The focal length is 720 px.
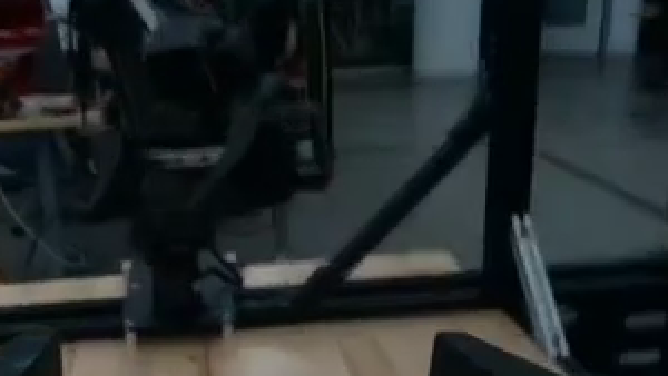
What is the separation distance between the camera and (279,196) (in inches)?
18.54

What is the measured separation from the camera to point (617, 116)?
5483mm

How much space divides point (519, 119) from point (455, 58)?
504.2 centimetres

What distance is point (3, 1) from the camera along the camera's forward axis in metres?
4.174

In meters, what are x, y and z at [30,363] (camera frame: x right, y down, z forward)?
(-0.038, 0.022, 0.084)

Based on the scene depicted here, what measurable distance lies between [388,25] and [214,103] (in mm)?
5266

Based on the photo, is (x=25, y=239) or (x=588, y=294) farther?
(x=25, y=239)

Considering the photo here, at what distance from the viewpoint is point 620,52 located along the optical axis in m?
6.072

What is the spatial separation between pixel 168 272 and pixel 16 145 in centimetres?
300.7

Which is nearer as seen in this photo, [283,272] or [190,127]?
[190,127]

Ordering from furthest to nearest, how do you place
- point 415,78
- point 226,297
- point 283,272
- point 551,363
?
point 415,78 → point 283,272 → point 226,297 → point 551,363

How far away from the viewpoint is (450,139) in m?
0.811

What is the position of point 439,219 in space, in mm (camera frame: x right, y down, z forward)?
(477, 154, 3571)

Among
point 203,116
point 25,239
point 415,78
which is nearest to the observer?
point 203,116

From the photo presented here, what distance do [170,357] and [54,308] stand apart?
0.581 feet

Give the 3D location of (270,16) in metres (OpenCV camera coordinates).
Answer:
(-0.047, -0.122, 0.525)

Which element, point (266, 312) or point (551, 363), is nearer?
point (551, 363)

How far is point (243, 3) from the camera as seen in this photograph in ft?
1.704

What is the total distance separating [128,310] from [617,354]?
559mm

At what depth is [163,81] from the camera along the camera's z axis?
1.600 feet

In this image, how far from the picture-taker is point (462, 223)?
11.688ft

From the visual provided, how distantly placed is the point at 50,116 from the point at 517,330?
250.3 cm

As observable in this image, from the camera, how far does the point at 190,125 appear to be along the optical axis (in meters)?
0.492
